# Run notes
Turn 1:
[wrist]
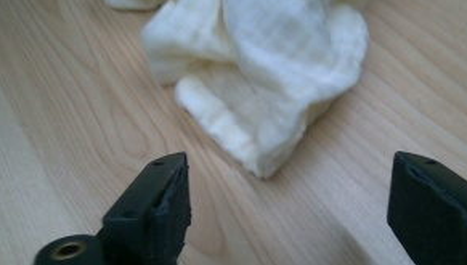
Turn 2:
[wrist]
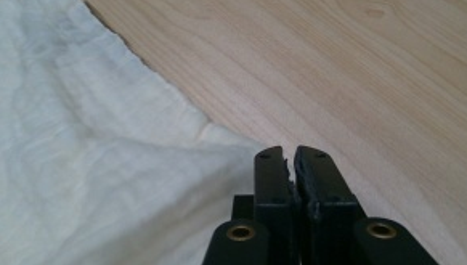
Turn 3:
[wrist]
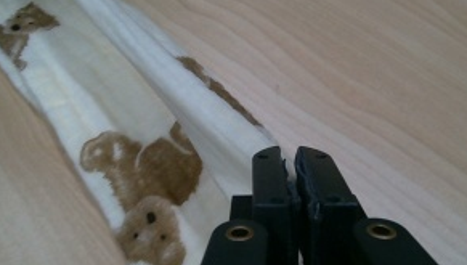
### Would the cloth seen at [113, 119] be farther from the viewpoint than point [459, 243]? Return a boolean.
True

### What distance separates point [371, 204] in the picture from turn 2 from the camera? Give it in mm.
127 millimeters

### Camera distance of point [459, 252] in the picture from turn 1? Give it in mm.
62 millimeters

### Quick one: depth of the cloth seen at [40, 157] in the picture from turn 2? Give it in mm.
151 millimeters

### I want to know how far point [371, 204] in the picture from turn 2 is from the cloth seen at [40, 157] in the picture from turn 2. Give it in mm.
136 millimeters

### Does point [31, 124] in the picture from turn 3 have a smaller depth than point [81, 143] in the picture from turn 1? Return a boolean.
False

